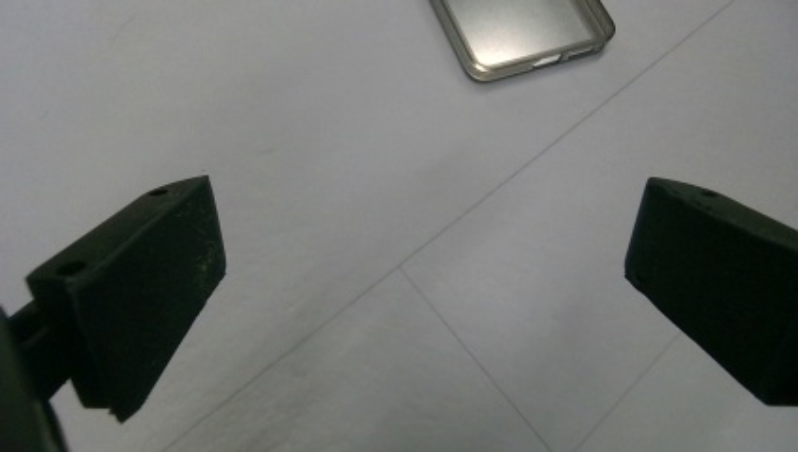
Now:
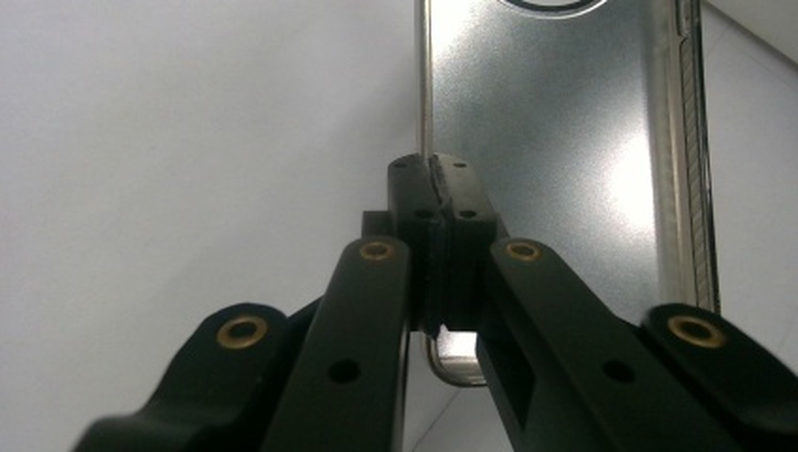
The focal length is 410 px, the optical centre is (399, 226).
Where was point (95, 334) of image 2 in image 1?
[259, 80]
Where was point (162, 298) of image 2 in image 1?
[308, 65]
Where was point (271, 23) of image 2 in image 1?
out of view
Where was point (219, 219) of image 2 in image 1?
[353, 21]
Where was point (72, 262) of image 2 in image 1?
[246, 32]
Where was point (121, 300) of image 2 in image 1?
[278, 61]
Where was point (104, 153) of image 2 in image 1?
out of view
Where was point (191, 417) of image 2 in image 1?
on the gripper
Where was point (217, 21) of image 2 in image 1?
out of view
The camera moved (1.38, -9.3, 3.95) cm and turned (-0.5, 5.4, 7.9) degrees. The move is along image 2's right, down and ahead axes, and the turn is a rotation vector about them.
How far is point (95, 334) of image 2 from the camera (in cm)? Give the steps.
Same point in image 1: (259, 80)
Lens distortion: small
Without the rotation = (259, 80) rotated by (0.5, -5.4, -7.9) degrees = (194, 94)
Shift in y = 94 - 334 = -240 px
Pixels from centre = 94 - 226 = -132 px
Depth = (focal length * move down - pixels from centre * move ahead) / shift = (410 * (-9.3) - (-132) * 3.95) / (-240) = (-3813 - (-521.4)) / (-240) = -3291.6 / (-240) = 13.7 cm
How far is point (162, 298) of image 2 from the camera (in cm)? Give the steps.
Same point in image 1: (308, 65)
Lens distortion: small
Without the rotation = (308, 65) rotated by (0.5, -5.4, -7.9) degrees = (244, 73)
Shift in y = 73 - 298 = -225 px
Pixels from centre = 73 - 226 = -153 px
Depth = (focal length * move down - pixels from centre * move ahead) / shift = (410 * (-9.3) - (-153) * 3.95) / (-225) = (-3813 - (-604.35)) / (-225) = -3208.65 / (-225) = 14.3 cm
